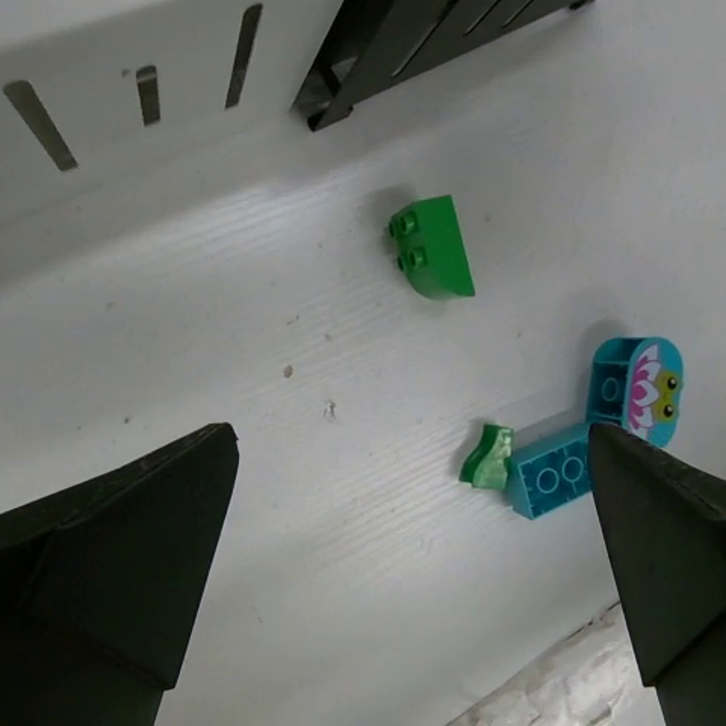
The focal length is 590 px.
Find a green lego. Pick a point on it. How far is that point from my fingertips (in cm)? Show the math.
Where the fingertips would meet: pixel (407, 436), depth ≈ 14.9 cm
Green lego: pixel (424, 230), depth ≈ 26.5 cm
Forward = object depth − fingertip depth = 26.5 − 14.9 = 11.6 cm
Right of the fingertips ≈ 0.3 cm
Down from the fingertips ≈ -7.9 cm
Straight-line distance = √(forward² + right² + down²) = √(11.6² + 0.3² + (-7.9)²) = 14.0 cm
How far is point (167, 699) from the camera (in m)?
0.260
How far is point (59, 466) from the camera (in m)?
0.242
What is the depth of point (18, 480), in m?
0.236
